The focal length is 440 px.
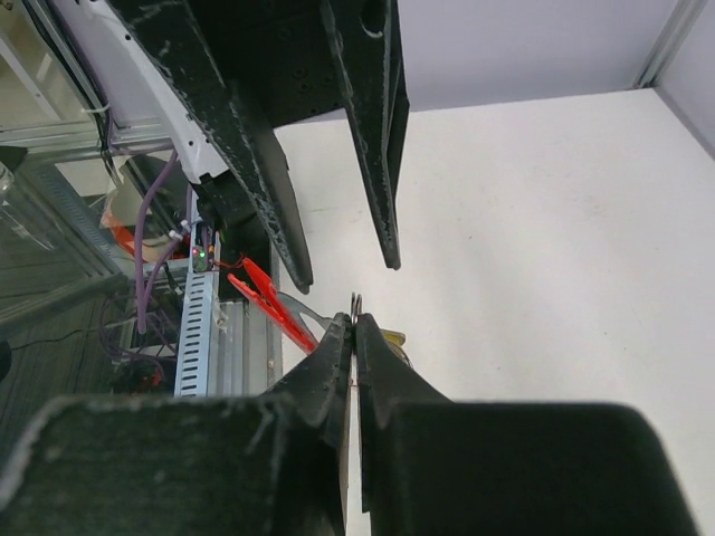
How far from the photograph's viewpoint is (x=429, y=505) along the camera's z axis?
0.096 feet

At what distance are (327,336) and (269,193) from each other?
0.178 feet

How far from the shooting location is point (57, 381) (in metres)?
1.285

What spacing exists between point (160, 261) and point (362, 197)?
0.303 meters

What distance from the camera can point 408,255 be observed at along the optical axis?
604mm

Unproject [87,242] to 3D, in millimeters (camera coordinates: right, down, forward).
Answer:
(-609, -63, 967)

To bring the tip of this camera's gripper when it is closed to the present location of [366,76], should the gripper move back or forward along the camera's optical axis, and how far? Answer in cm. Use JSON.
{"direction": "back", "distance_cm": 2.0}

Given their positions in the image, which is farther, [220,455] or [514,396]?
[514,396]

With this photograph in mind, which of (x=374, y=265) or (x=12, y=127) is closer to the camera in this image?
(x=374, y=265)

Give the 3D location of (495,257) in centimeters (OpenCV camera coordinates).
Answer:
(18.7, -1.9, 59.8)

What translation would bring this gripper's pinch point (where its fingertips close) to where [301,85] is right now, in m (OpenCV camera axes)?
(-0.022, -0.091, 0.022)

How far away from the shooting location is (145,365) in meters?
0.906

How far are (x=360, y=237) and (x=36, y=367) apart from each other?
1.256m

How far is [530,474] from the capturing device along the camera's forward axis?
0.030m

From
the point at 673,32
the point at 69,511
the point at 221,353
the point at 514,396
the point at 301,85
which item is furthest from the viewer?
the point at 673,32

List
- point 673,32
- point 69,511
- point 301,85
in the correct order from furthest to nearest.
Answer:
point 673,32 > point 301,85 > point 69,511

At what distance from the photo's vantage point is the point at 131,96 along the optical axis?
0.740 m

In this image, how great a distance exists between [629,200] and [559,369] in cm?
31.6

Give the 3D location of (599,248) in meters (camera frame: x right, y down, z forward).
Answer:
(0.335, -0.032, 0.602)

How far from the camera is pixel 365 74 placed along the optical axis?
0.129 meters

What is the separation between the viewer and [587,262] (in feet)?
1.933

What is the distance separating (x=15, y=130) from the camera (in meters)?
0.784

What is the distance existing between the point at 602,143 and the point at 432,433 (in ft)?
2.716

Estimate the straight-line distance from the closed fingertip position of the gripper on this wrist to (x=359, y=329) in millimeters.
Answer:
25

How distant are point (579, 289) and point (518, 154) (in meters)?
0.260

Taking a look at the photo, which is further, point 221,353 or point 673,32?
point 673,32

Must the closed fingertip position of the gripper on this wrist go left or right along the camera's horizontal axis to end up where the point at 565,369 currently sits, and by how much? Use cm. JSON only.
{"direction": "right", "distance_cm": 24.4}
